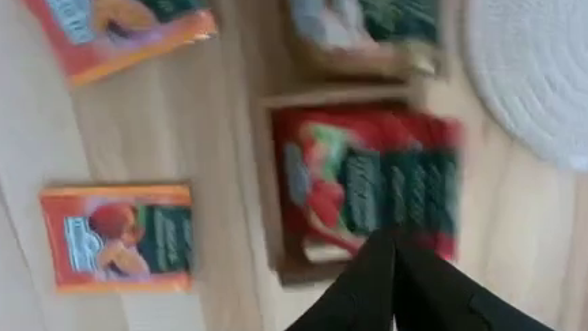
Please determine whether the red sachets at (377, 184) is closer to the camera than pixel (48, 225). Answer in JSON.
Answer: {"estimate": true}
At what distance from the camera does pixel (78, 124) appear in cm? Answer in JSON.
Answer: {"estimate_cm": 24}
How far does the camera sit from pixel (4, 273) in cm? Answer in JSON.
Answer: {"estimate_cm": 26}
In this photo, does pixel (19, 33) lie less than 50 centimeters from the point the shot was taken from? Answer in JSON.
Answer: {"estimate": true}
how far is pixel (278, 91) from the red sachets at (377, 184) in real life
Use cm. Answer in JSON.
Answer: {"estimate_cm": 8}
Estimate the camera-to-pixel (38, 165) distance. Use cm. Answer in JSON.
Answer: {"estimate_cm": 24}
